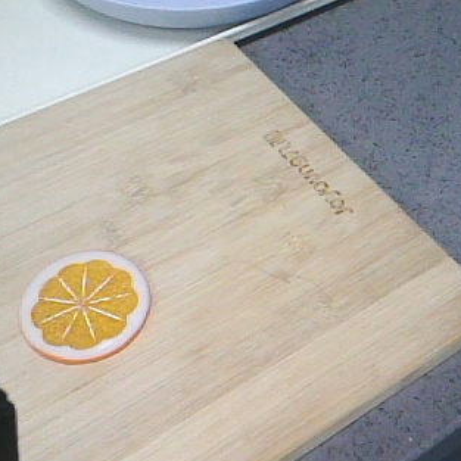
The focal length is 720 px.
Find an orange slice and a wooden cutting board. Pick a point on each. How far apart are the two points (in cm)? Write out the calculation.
Orange slice: pixel (86, 308), depth: about 32.5 cm
Wooden cutting board: pixel (161, 310), depth: about 32.9 cm
Offset across the image: about 3.3 cm
Depth offset = 32.9 - 32.5 = 0.4 cm
Straight-line distance = sqrt(offset across the image^2 + depth offset^2) = sqrt(3.3^2 + 0.4^2) = 3.3 cm
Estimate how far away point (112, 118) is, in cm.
40.2
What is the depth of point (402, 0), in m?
0.487
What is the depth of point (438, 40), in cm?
46.1
